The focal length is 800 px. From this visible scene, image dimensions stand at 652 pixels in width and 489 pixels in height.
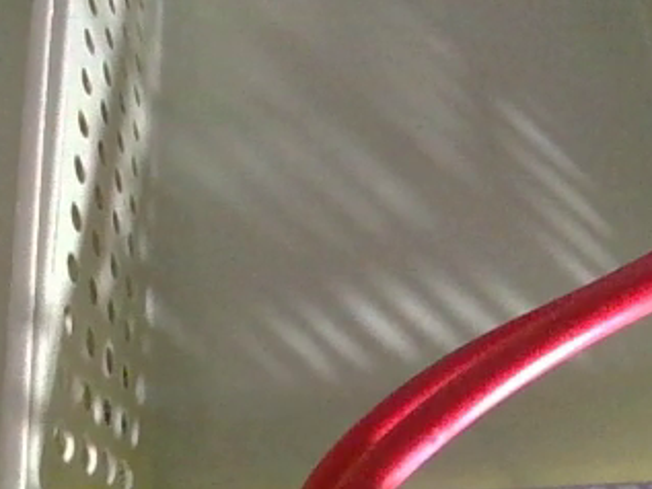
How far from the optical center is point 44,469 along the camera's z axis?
16.9 centimetres

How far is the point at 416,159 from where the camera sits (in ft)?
0.96

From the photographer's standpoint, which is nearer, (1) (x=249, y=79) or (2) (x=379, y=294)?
(2) (x=379, y=294)

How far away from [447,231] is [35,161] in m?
0.14

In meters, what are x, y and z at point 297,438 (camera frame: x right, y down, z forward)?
(-0.009, 0.061, 0.248)

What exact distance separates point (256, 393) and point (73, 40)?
0.393 feet

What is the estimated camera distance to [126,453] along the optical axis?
0.23 meters

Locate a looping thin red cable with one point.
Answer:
(548, 331)

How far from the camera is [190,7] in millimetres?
326

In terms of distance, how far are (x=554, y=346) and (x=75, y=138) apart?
176mm

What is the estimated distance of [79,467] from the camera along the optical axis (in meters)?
0.19

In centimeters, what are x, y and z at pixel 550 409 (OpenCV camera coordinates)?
(6.9, 5.2, 25.1)

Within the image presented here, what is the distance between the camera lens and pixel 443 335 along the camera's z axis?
0.26 metres

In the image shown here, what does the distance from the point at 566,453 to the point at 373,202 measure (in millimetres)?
104

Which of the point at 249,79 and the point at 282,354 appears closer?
the point at 282,354

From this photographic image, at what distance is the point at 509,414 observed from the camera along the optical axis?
0.25 meters

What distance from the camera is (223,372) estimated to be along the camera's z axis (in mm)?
257
